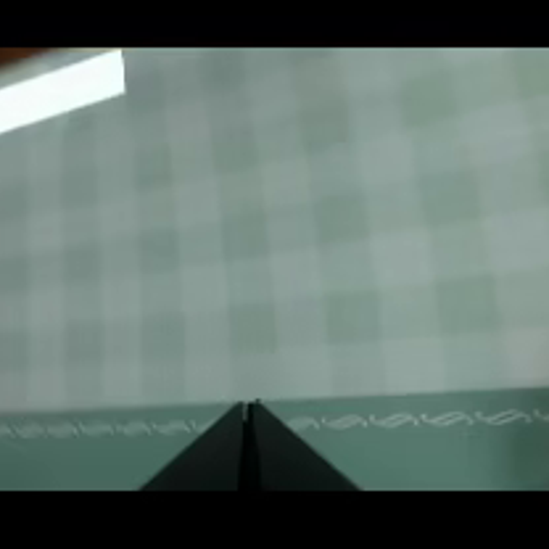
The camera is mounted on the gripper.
Operator: distance camera the point at x=35, y=302
Round it.
Robot: 57 centimeters.
Operator: Estimate the camera's range to the point at x=191, y=307. Round it.
Robot: 51 centimeters.
Operator: Is it more than 100 centimeters from the camera to the point at x=457, y=352? (Y/N)
Robot: N.
Operator: Depth of the point at x=420, y=69 from the viewer? Round it.
Robot: 47 centimeters.
Operator: is the point at x=468, y=299 nearer to camera compared to the point at x=215, y=320
(Y/N)
Robot: Y.
Operator: From the camera, how far is the point at x=265, y=378? Round it.
Robot: 47 centimeters.
